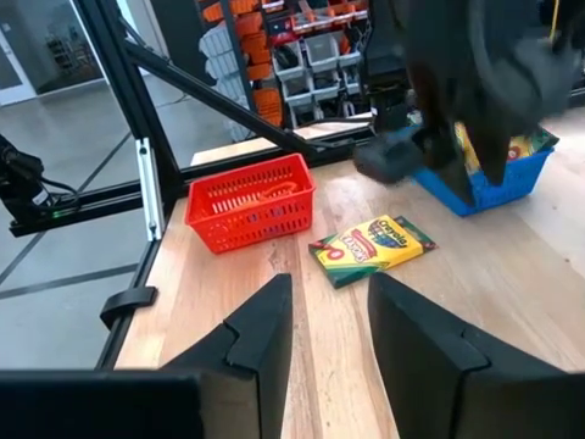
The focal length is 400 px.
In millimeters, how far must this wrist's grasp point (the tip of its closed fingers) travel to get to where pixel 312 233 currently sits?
363

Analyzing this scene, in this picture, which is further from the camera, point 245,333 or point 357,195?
point 357,195

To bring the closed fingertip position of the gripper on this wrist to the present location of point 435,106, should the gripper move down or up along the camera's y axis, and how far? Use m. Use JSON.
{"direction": "up", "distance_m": 0.105}

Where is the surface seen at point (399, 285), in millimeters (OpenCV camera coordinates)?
(26, 16, 95)

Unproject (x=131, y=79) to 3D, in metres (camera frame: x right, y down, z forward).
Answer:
(-0.218, -0.189, 0.531)

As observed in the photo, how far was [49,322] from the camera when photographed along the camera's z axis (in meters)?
1.762

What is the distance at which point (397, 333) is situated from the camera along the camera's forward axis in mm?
82

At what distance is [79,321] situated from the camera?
5.654 feet

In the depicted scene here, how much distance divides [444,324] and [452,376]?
13 millimetres

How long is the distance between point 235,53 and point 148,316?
2332 millimetres

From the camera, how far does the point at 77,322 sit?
1719mm

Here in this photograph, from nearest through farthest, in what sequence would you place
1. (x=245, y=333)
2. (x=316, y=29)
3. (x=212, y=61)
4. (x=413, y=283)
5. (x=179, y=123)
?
(x=245, y=333), (x=413, y=283), (x=316, y=29), (x=212, y=61), (x=179, y=123)

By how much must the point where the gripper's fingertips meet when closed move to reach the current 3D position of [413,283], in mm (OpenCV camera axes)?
(103, 41, 259)

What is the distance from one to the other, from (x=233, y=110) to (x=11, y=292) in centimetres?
208.3

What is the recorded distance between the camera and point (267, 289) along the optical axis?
0.302 feet

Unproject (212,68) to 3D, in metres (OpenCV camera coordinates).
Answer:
(-0.513, -0.968, 2.531)

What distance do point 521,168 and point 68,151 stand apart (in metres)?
3.790

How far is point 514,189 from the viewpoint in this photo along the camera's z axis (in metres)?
0.426

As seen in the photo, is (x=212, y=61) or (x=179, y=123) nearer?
(x=212, y=61)

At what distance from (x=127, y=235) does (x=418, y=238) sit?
2162mm

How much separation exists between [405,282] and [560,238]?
0.155m

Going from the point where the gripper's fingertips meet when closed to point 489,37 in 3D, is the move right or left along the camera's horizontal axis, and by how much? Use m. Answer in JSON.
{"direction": "right", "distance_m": 0.088}

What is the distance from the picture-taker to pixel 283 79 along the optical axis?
2.159 m

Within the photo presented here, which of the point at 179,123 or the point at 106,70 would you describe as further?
the point at 179,123

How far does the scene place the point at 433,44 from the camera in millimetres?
205

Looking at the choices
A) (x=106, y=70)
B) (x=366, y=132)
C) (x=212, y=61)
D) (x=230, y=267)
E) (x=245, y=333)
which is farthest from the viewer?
(x=212, y=61)

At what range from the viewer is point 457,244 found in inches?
15.78
